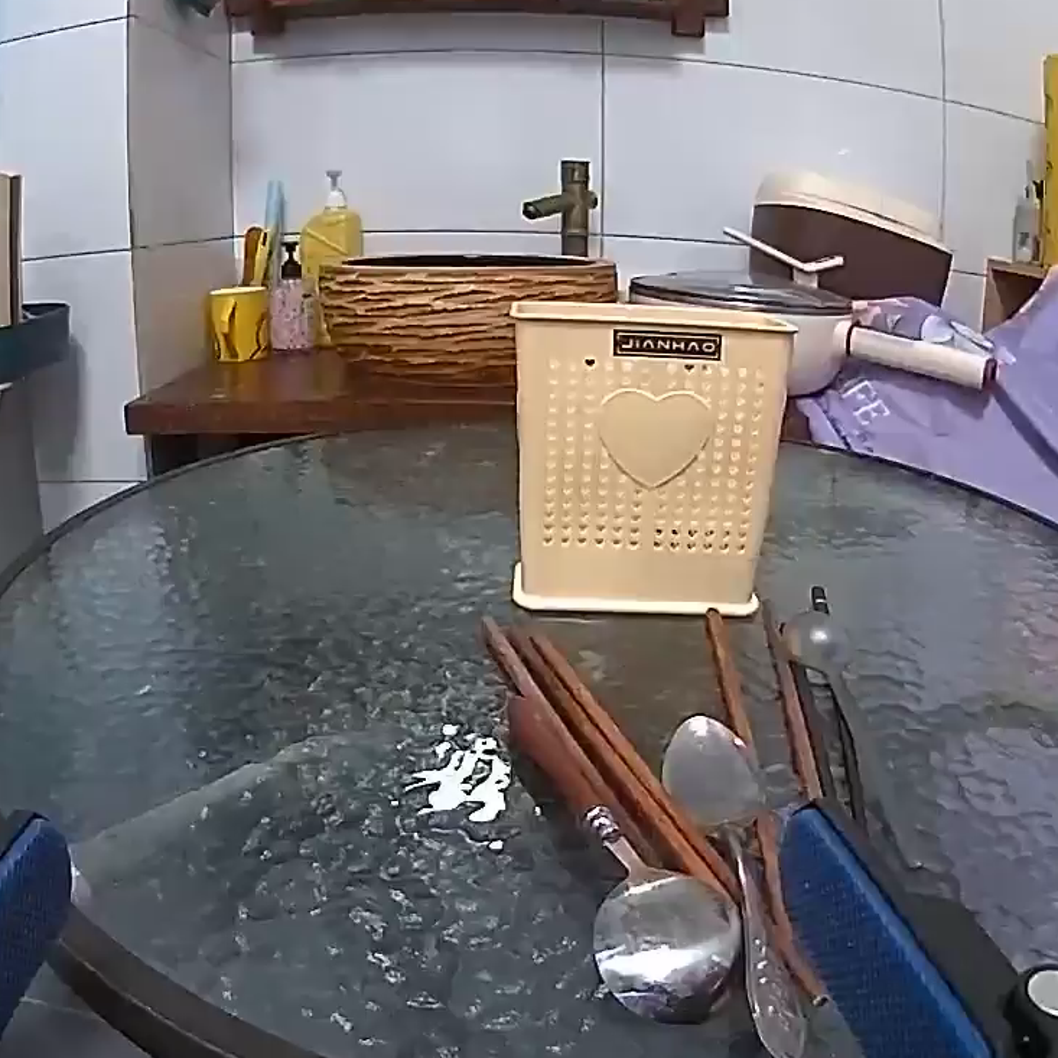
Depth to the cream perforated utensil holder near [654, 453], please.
0.427 m
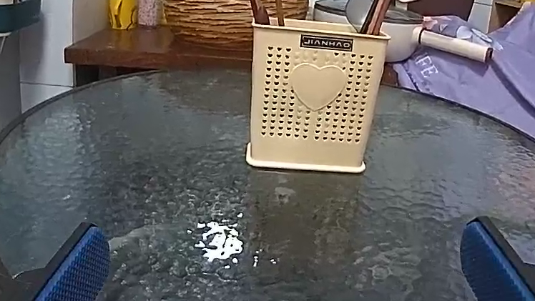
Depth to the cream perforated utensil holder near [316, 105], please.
0.457 m
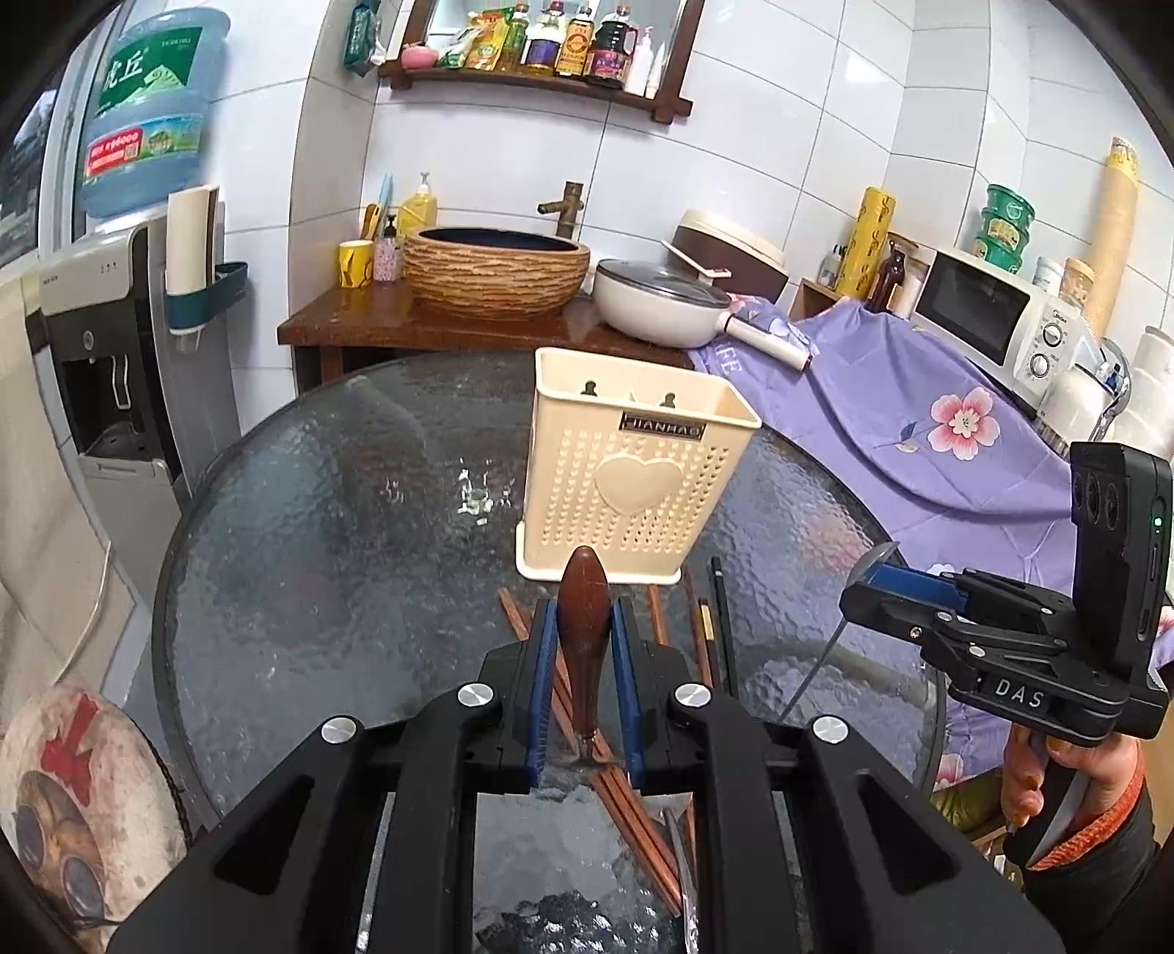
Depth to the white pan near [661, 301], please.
0.747 m
